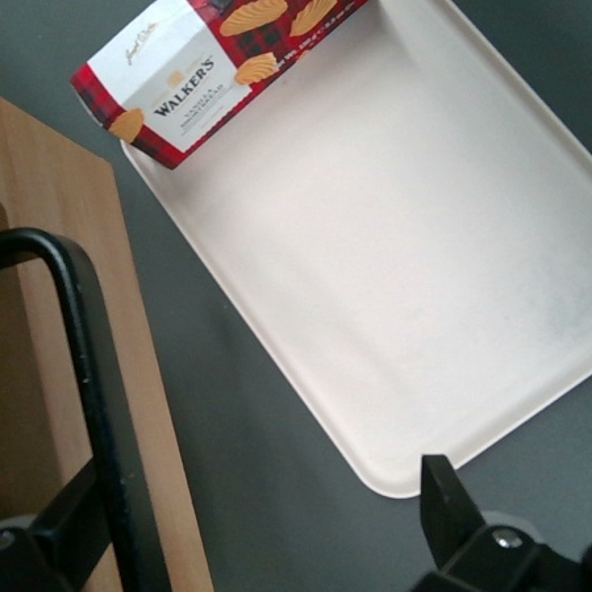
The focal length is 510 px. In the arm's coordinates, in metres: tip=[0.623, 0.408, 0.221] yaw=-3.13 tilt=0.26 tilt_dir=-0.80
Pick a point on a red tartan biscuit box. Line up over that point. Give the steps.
Red tartan biscuit box: at (220, 36)
Where the gripper would land: (342, 376)
Error right in the picture: about -0.065 m
Error up in the picture: about 0.229 m
Picture right, in the arm's axes = (cos(yaw), sin(yaw)) = (cos(-3.13), sin(-3.13)) = (-1.000, -0.012)
Picture up, in the arm's axes = (-sin(yaw), cos(yaw)) = (0.012, -1.000)
Move = error right * picture right + error up * picture up = -0.065 * (-1.000, -0.012) + 0.229 * (0.012, -1.000) = (0.068, -0.228) m
New position = tip + move = (0.623, 0.408) + (0.068, -0.228) = (0.691, 0.180) m
Distance to move = sqrt(0.068^2 + (-0.228)^2) = 0.238 m
Lined up to begin with (within 0.02 m)? 0.238 >= 0.02, so no
